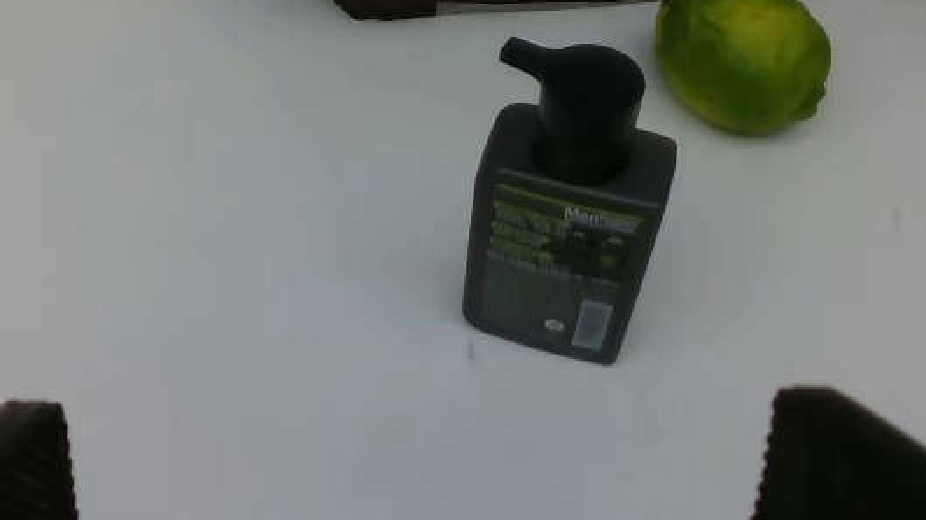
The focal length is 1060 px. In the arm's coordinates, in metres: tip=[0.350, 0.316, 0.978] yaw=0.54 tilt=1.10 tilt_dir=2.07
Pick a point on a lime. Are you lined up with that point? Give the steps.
Lime: at (741, 48)
Where the gripper would land, going straight down: below the picture
Offset right in the picture ≈ 0.168 m
Offset up in the picture ≈ 0.280 m
Picture right, in the arm's axes = (cos(yaw), sin(yaw)) = (cos(0.54), sin(0.54)) = (0.858, 0.514)
Picture up, in the arm's axes = (-sin(yaw), cos(yaw)) = (-0.514, 0.858)
Move = offset right × picture right + offset up × picture up = 0.168 × (0.858, 0.514) + 0.280 × (-0.514, 0.858) = (0.000, 0.327) m
Target = tip + move = (0.350, 0.316) + (0.000, 0.327) = (0.350, 0.643) m
Length of the move = √(0.000² + 0.327²) = 0.327 m
Lined up (within 0.02 m)? 0.327 ≥ 0.02, so no
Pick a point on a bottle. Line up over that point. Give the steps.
Bottle: at (575, 181)
Where the gripper would land, going straight down: below the picture
Offset right in the picture ≈ 0.071 m
Offset up in the picture ≈ 0.161 m
Picture right, in the arm's axes = (cos(yaw), sin(yaw)) = (cos(0.54), sin(0.54)) = (0.858, 0.514)
Picture up, in the arm's axes = (-sin(yaw), cos(yaw)) = (-0.514, 0.858)
Move = offset right × picture right + offset up × picture up = 0.071 × (0.858, 0.514) + 0.161 × (-0.514, 0.858) = (-0.022, 0.175) m
Target = tip + move = (0.350, 0.316) + (-0.022, 0.175) = (0.328, 0.491) m
Length of the move = √((-0.022)² + 0.175²) = 0.176 m
Lined up before moving (within 0.02 m)? 0.176 ≥ 0.02, so no
